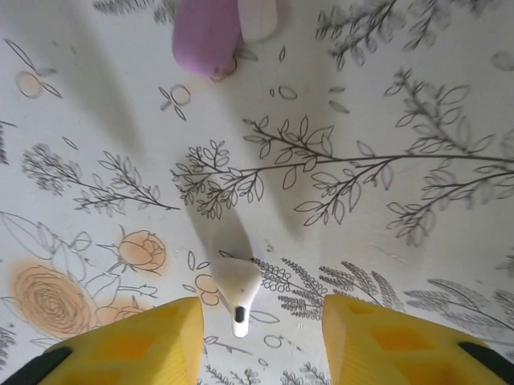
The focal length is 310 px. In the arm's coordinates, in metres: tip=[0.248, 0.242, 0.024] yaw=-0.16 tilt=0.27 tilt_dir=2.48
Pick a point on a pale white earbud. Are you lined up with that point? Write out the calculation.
Pale white earbud: pixel (236, 277)
Going straight down, the gripper lands at: (271, 286)
Offset right in the picture ~ -0.011 m
Offset up in the picture ~ 0.005 m
Picture right, in the arm's axes = (cos(yaw), sin(yaw)) = (cos(-0.16), sin(-0.16)) = (0.987, -0.159)
Picture up, in the arm's axes = (-sin(yaw), cos(yaw)) = (0.159, 0.987)
Move = offset right * picture right + offset up * picture up = -0.011 * (0.987, -0.159) + 0.005 * (0.159, 0.987) = (-0.010, 0.007) m
Goal = tip + move = (0.248, 0.242) + (-0.010, 0.007) = (0.238, 0.249) m
Distance to move = sqrt((-0.010)**2 + 0.007**2) = 0.012 m
Lined up (within 0.02 m)? 0.012 < 0.02, so yes
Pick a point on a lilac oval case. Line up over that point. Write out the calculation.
Lilac oval case: pixel (207, 27)
Going straight down, the gripper lands at: (271, 286)
Offset right in the picture ~ -0.011 m
Offset up in the picture ~ 0.076 m
Picture right, in the arm's axes = (cos(yaw), sin(yaw)) = (cos(-0.16), sin(-0.16)) = (0.987, -0.159)
Picture up, in the arm's axes = (-sin(yaw), cos(yaw)) = (0.159, 0.987)
Move = offset right * picture right + offset up * picture up = -0.011 * (0.987, -0.159) + 0.076 * (0.159, 0.987) = (0.001, 0.077) m
Goal = tip + move = (0.248, 0.242) + (0.001, 0.077) = (0.249, 0.319) m
Distance to move = sqrt(0.001**2 + 0.077**2) = 0.077 m
Already lined up (within 0.02 m)? 0.077 >= 0.02, so no
